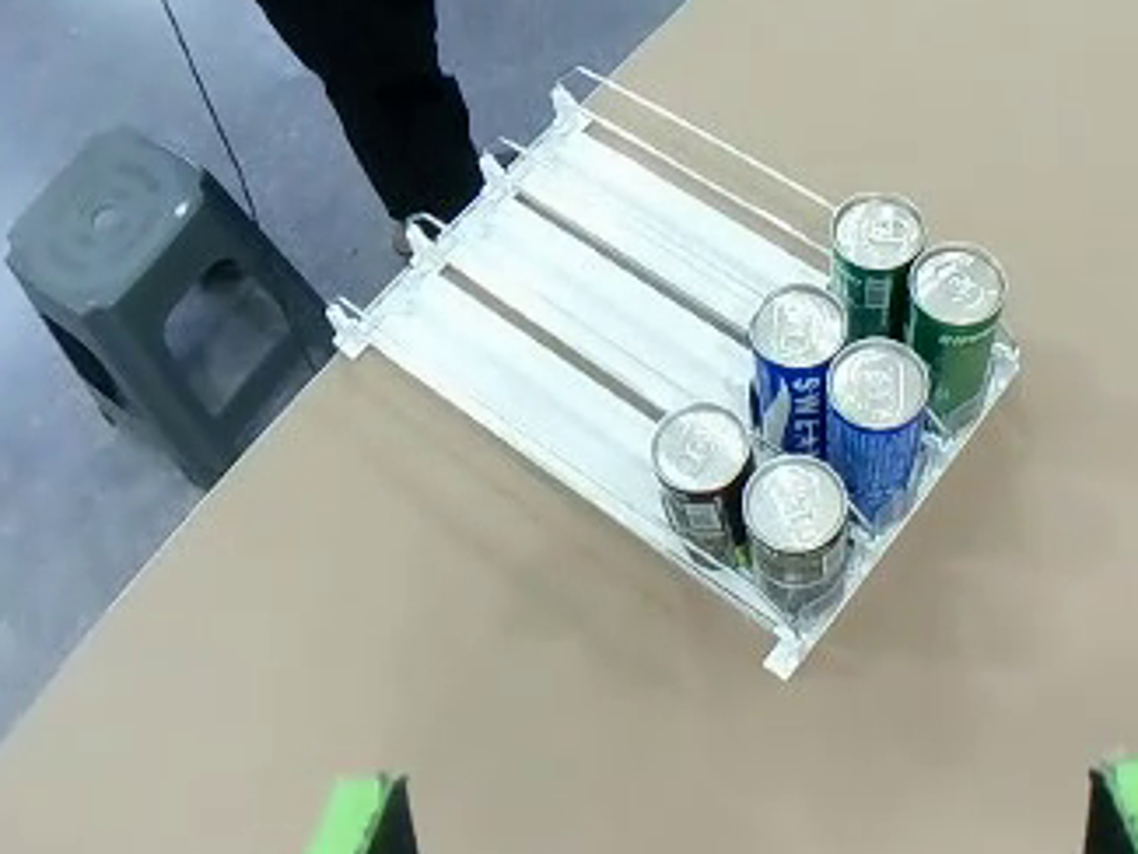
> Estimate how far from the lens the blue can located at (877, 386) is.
62.8 centimeters
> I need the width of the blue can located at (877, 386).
4.7 centimeters
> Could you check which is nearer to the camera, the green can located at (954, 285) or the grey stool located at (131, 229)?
The green can
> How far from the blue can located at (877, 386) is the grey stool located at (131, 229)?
123.9 centimeters
